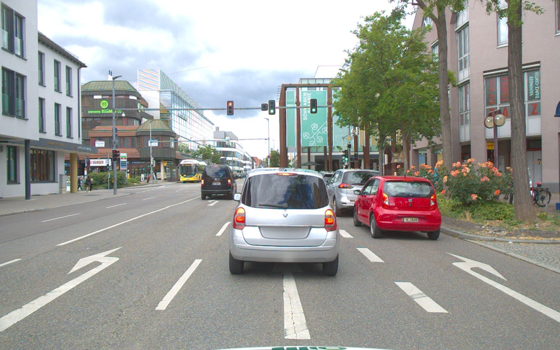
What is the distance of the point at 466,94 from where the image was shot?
3181 cm

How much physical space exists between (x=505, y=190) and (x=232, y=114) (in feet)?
75.6

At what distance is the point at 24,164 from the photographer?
3110 centimetres

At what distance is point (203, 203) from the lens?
22.6 metres

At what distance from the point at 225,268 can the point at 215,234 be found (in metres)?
4.13

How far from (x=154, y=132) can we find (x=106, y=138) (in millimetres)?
7748

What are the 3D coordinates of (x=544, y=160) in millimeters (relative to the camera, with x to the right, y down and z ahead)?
(14831, -616, 26891)

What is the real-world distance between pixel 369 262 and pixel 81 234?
23.0 feet

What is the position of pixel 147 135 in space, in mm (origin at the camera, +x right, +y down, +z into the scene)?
(-20916, -5301, 71693)

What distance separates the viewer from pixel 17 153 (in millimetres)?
30593

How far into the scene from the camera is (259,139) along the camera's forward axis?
65.2 meters

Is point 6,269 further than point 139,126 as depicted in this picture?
No

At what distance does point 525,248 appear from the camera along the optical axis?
9.78 meters

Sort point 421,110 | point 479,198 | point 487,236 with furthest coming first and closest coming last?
point 421,110 → point 479,198 → point 487,236

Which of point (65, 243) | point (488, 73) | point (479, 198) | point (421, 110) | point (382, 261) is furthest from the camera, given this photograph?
point (488, 73)

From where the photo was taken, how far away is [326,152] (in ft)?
234

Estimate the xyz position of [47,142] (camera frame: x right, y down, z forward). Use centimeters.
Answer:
(-1625, -192, 3224)

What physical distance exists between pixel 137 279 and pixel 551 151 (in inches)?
1042

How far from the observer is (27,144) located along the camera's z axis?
2740 cm

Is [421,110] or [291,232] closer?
[291,232]

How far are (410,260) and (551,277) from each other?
225 cm

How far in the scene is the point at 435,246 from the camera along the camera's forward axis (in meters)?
10.3
